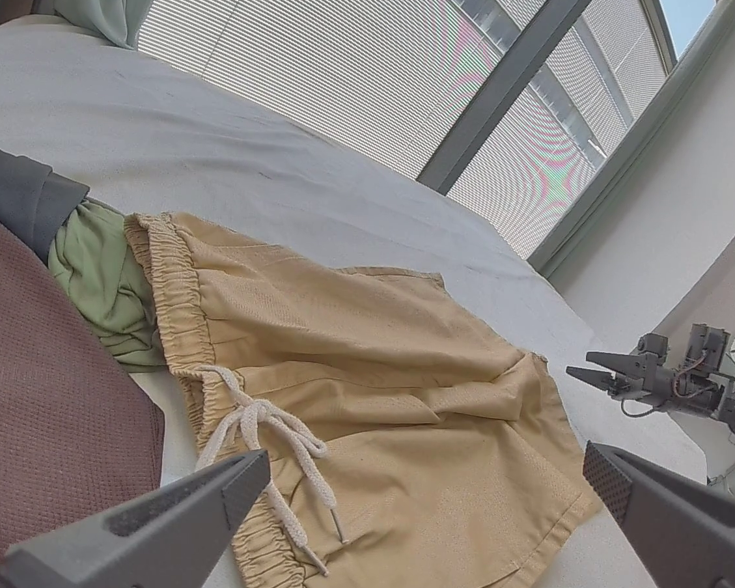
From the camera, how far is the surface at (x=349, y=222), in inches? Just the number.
23
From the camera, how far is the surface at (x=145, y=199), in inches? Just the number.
12
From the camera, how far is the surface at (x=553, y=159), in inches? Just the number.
61
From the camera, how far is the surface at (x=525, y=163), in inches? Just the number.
59
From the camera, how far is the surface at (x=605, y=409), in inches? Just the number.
22
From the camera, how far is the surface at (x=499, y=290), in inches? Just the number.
30
